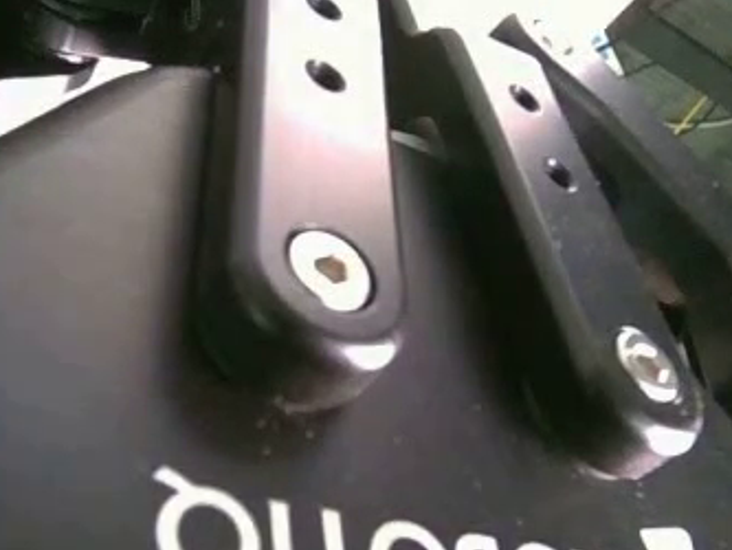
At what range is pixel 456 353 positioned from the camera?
3.55 inches

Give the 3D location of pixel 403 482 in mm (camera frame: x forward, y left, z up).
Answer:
(76, -3, -18)

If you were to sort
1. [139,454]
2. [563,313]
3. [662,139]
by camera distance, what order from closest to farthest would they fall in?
[139,454], [563,313], [662,139]

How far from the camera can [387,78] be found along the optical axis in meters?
0.128

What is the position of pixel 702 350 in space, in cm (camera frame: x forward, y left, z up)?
(12.2, -4.5, -1.0)

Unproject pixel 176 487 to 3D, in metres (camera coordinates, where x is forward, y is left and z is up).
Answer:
(0.064, 0.014, -0.016)

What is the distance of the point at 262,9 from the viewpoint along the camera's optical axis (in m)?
0.102

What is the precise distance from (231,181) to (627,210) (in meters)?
0.071

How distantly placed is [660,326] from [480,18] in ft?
0.192

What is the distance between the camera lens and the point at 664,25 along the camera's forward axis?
1265 millimetres

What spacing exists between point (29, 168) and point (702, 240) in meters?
0.091

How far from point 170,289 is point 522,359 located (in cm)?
3.9

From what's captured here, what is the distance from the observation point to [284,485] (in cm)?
6.9

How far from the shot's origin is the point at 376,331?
75 millimetres

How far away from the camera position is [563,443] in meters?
0.089

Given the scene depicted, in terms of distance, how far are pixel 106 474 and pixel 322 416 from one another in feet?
0.068

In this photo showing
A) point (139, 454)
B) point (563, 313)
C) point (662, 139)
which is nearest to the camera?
point (139, 454)

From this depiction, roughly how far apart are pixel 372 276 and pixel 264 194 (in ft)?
0.040

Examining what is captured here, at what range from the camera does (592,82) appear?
13.7 cm

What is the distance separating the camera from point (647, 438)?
0.086 metres

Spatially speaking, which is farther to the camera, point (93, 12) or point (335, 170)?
point (93, 12)

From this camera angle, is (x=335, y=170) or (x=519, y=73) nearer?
(x=335, y=170)

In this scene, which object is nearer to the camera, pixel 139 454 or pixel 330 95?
pixel 139 454
